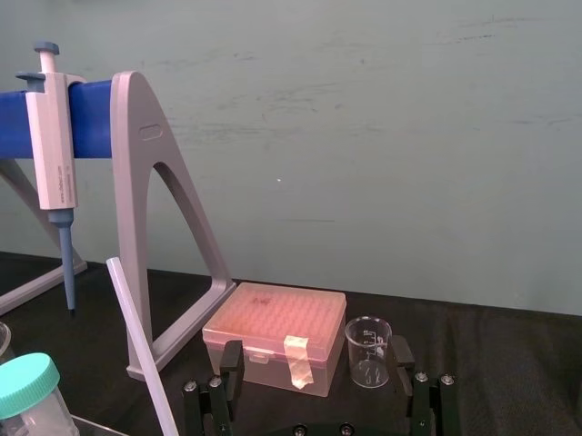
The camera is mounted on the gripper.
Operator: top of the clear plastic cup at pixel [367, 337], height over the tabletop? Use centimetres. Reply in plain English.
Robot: It reaches 4.4 centimetres.
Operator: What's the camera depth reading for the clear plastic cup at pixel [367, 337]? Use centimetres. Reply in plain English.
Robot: Approximately 32.2 centimetres.
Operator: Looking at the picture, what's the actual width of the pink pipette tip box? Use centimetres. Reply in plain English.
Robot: I'd put it at 12.2 centimetres.
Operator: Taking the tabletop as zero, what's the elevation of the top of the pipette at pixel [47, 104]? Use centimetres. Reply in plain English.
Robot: Its top is 28.9 centimetres up.
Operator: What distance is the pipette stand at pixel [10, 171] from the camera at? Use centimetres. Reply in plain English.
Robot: I'd estimate 46.2 centimetres.
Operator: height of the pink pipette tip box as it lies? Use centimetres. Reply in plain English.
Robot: I'd say 5.2 centimetres.
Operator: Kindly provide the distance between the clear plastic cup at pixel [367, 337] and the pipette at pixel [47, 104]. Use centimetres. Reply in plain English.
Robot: About 34.5 centimetres, straight-line.
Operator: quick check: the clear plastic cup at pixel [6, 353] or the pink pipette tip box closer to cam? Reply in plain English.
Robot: The clear plastic cup.
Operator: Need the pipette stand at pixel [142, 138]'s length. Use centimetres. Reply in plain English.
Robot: It's 25.7 centimetres long.
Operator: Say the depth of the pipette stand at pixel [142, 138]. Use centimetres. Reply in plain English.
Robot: Its depth is about 31.1 centimetres.
